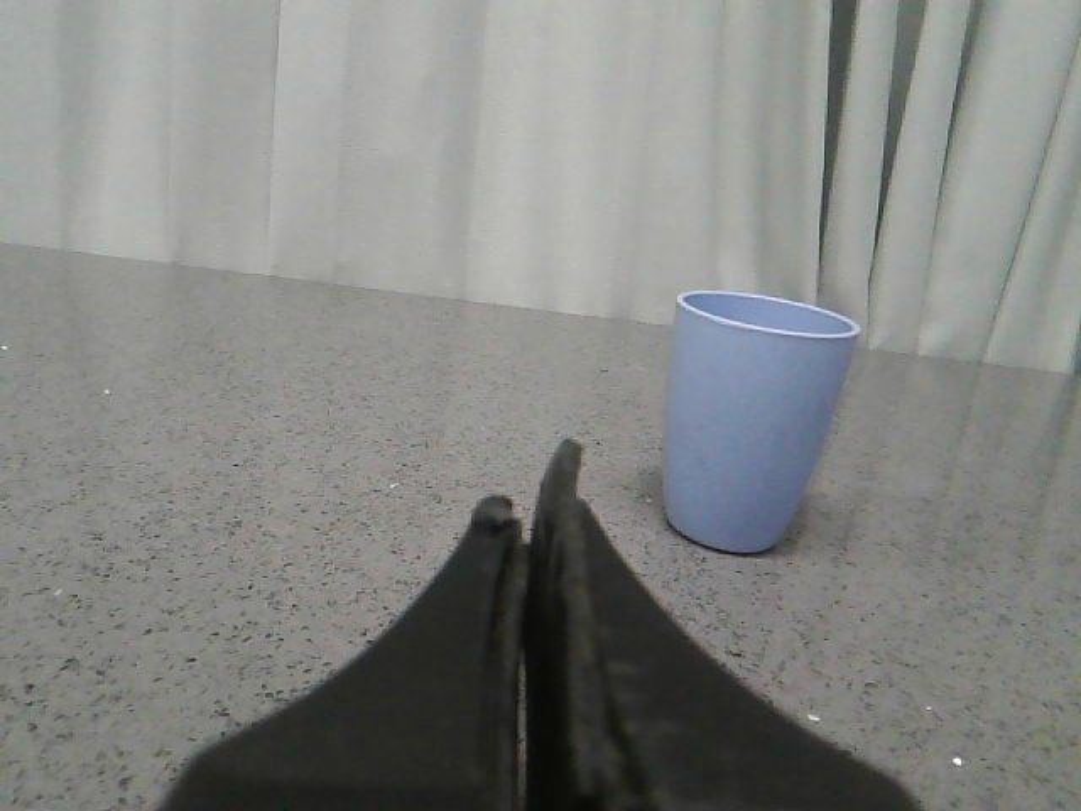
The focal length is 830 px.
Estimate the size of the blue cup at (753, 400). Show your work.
Physical size ≈ 12.1 cm
Edges: (729, 549), (771, 298)
Size in pixels = √((771 - 729)² + (549 - 298)²) = 254 px
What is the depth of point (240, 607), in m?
0.285
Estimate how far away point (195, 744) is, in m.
0.225
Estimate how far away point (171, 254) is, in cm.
76.5
